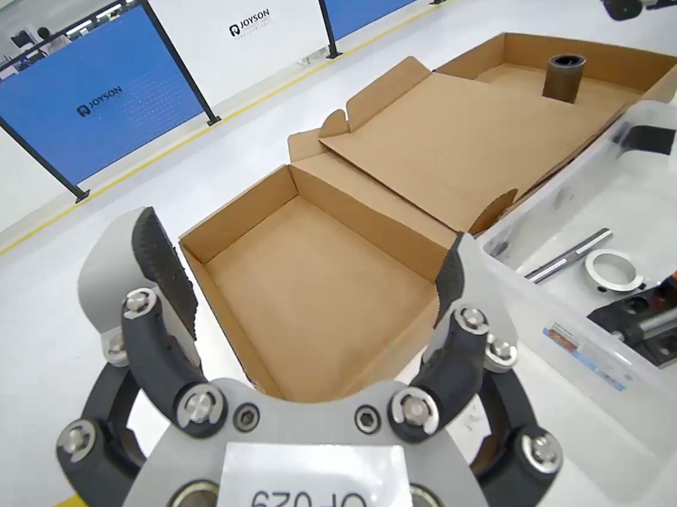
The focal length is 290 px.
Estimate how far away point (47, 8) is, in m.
2.679
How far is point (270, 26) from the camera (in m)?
2.455
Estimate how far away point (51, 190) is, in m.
2.386
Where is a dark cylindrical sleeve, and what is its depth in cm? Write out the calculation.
Location: (564, 75)
Edge pixels: (546, 73), (580, 81)
Size in the image = √((580 − 546)² + (81 − 73)²) = 35 px
Real size ≈ 5.2 cm
Depth = focal length × real size / size in the image = 290 × 5.2 / 35 = 43.1 cm
